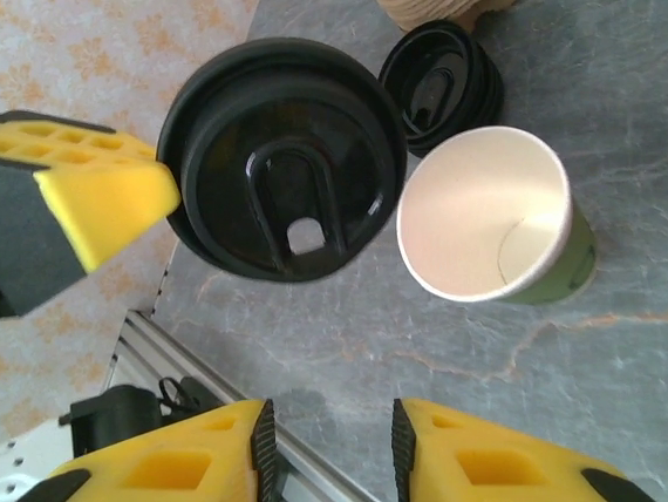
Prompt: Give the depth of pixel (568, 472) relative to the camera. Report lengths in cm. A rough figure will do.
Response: about 6 centimeters

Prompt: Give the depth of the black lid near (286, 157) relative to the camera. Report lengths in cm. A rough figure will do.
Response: about 15 centimeters

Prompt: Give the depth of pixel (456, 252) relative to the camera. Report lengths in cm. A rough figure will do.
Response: about 27 centimeters

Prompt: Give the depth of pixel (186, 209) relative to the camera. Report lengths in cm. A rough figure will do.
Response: about 15 centimeters

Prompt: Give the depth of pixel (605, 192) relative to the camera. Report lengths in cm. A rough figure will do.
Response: about 29 centimeters

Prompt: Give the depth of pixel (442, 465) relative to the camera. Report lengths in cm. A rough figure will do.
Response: about 6 centimeters

